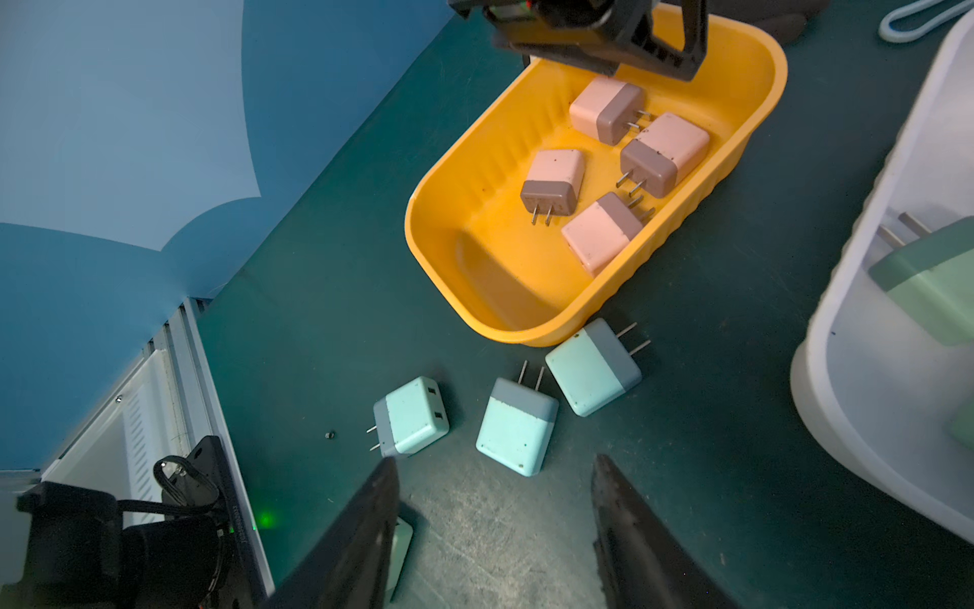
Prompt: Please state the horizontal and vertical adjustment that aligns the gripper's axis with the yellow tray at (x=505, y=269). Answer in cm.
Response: right: 1.0 cm; down: 2.6 cm

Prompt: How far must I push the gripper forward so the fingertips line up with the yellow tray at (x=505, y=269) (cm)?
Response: approx. 20.3 cm

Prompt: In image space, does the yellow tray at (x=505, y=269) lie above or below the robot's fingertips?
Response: above

